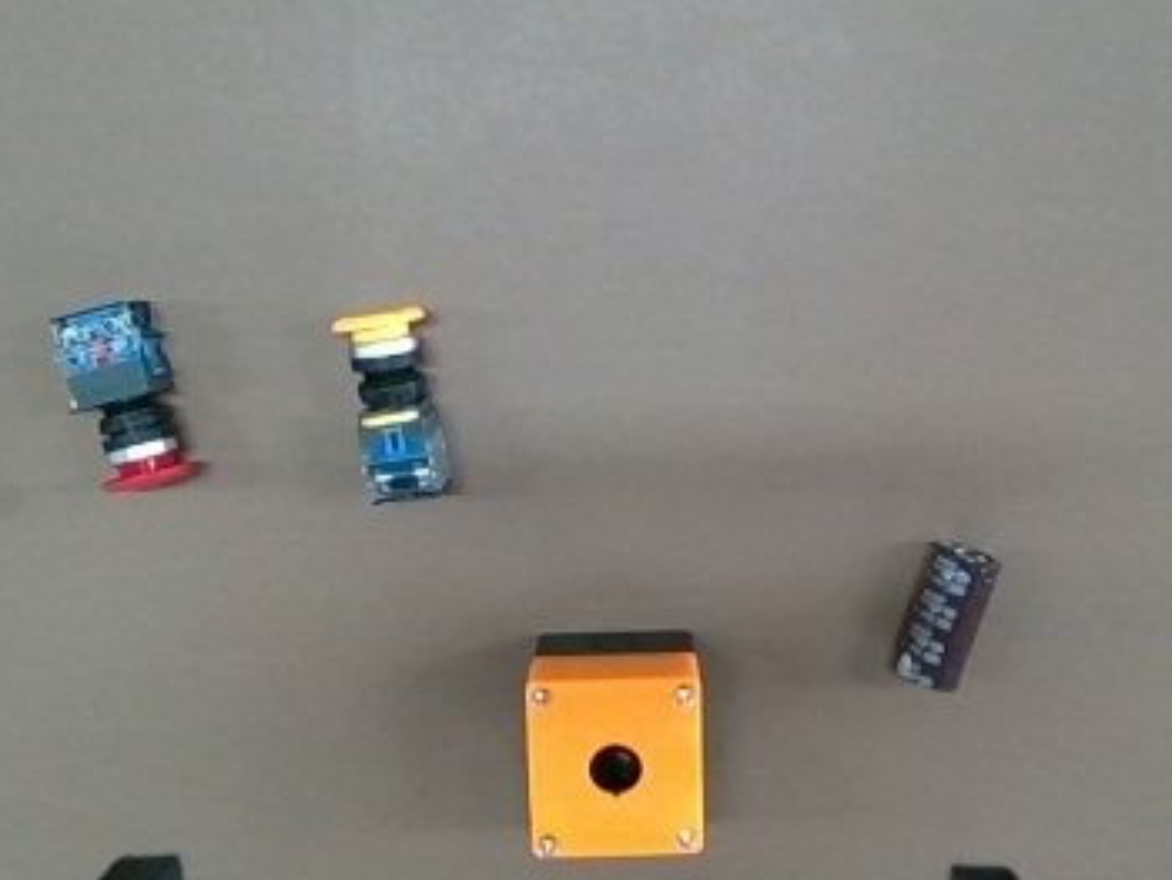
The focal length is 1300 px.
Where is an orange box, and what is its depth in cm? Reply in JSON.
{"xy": [607, 697], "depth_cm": 53.4}
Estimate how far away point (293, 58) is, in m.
0.542
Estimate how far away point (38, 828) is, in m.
0.600
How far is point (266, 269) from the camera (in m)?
0.558
